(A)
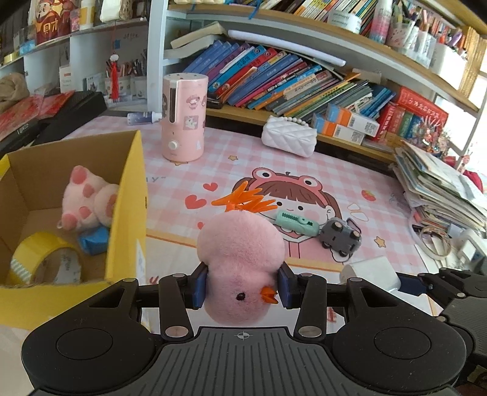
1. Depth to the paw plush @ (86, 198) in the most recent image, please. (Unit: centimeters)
22.7 cm.
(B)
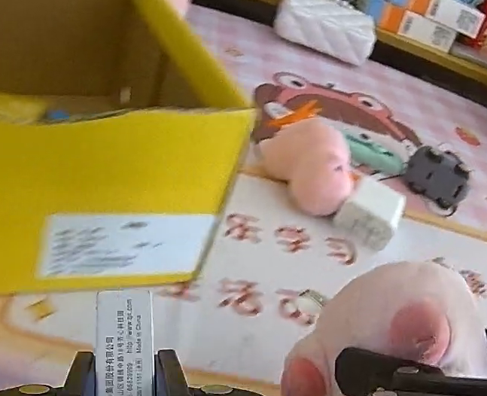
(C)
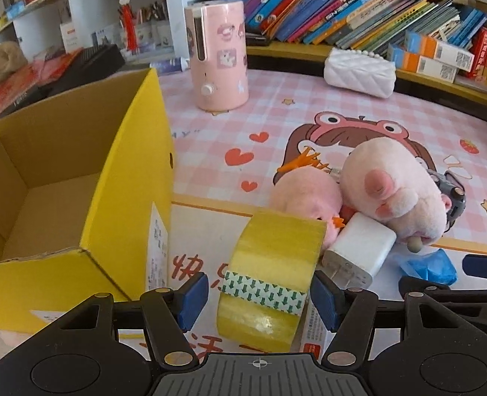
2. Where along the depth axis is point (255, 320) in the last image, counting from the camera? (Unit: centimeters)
12.7 cm.
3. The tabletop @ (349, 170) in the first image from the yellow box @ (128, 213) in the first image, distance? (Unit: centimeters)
49.8 cm.
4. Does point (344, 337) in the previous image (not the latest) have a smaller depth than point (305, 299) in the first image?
No.
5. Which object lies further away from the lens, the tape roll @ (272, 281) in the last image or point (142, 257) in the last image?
Point (142, 257) in the last image.
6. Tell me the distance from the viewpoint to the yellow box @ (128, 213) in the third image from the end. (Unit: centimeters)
18.1 cm.
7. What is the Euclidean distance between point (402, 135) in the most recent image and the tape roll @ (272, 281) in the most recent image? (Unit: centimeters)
32.8 cm.
